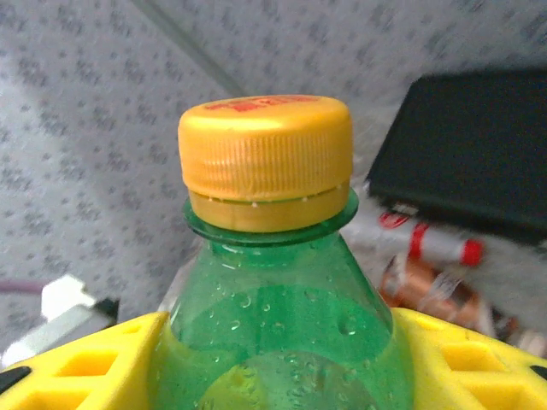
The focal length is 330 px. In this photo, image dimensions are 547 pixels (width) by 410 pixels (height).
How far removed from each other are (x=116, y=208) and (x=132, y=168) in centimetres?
9.1

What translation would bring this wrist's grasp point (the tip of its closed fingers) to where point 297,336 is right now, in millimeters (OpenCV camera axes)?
(3, -10, -28)

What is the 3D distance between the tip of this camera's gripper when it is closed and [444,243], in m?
0.373

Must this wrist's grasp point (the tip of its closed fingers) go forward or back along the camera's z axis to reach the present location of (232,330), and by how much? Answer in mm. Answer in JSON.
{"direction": "back", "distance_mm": 27}

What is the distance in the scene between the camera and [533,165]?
1.158 ft

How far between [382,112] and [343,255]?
59.1 centimetres

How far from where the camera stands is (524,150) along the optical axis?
365 millimetres

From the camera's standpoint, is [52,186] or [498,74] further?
[52,186]

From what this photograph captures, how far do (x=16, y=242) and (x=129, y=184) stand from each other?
222 millimetres

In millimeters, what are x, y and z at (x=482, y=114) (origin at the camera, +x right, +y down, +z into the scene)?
(260, -113, 414)

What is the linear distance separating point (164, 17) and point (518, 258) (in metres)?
0.736

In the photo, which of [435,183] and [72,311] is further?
[435,183]

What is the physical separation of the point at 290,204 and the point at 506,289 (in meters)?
0.415

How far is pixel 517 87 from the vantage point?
1.316ft

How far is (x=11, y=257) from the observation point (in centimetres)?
59.1

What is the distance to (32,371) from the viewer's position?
0.203ft

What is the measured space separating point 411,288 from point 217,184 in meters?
0.371

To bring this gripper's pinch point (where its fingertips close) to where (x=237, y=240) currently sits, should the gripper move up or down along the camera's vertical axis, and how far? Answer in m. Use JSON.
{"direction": "up", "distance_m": 0.029}

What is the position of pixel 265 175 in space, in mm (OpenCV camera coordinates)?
(-2, -5, 61)

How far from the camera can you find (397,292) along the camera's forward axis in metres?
0.393

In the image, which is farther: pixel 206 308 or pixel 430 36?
pixel 430 36

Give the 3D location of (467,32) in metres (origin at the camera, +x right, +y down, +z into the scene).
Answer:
(0.248, -0.221, 0.423)

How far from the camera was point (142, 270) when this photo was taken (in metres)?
0.761

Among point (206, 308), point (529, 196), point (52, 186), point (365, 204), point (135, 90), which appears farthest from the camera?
point (135, 90)

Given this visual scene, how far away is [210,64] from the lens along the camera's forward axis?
762 millimetres

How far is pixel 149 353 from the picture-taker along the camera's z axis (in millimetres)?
71

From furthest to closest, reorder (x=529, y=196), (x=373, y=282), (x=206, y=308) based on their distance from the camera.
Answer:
(x=373, y=282) → (x=529, y=196) → (x=206, y=308)
